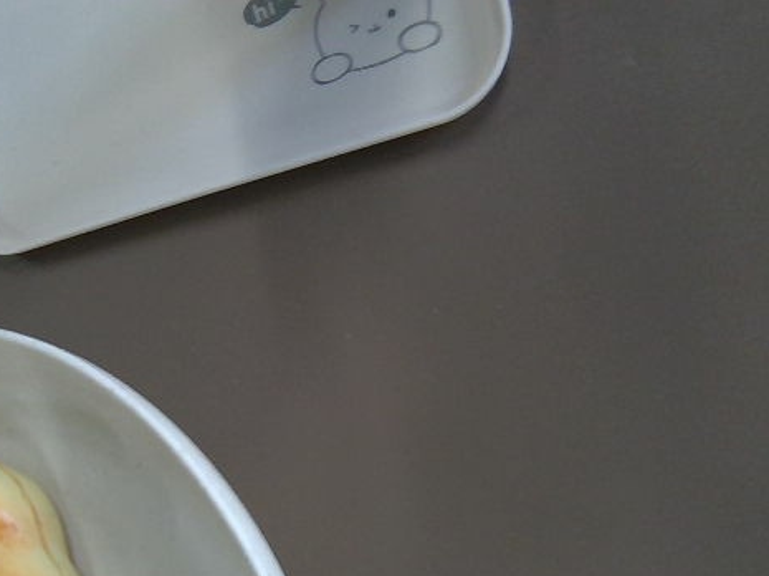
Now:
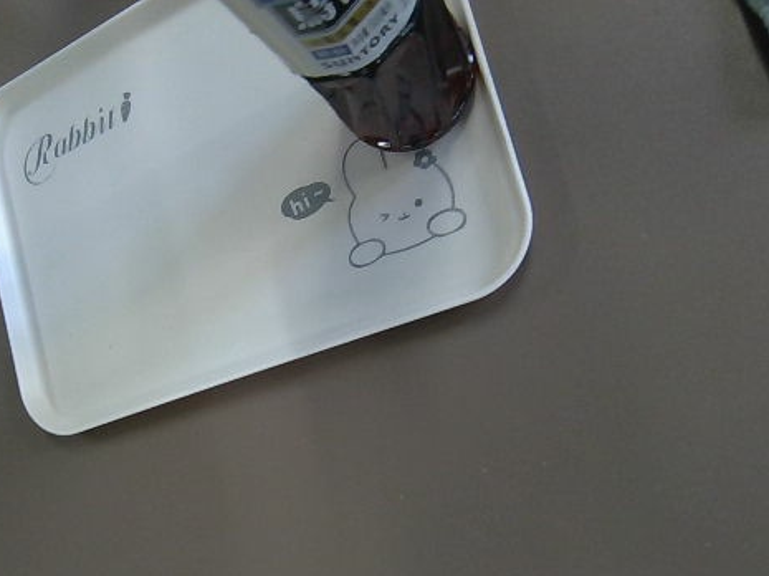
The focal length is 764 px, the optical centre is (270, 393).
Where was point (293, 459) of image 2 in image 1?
[237, 293]
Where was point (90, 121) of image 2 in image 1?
out of view
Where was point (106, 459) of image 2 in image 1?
[46, 285]
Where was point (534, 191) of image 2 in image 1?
[518, 3]
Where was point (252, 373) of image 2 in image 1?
[199, 197]
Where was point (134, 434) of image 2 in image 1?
[76, 260]
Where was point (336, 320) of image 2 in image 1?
[292, 142]
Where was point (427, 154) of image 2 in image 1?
out of view
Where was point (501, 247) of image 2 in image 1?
[475, 66]
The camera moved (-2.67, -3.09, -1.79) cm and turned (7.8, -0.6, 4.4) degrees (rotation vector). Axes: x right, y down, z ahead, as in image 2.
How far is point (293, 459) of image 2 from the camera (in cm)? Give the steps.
In image 1: (237, 293)
Lens distortion: small
Corrected for the turn = (237, 293) rotated by (-7.8, 0.6, -4.4) degrees = (242, 400)
Disparity in y = 400 - 459 = -59 px
Pixels from centre = 400 - 393 = 7 px
Depth = (focal length × move down - pixels from centre × move ahead) / disparity = (764 × (-3.09) - 7 × (-1.79)) / (-59) = (-2360.76 - (-12.53)) / (-59) = -2348.23 / (-59) = 39.8 cm
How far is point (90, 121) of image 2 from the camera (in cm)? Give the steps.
In image 1: out of view, so can't triangulate
Depth by eye ≈ 45.4 cm
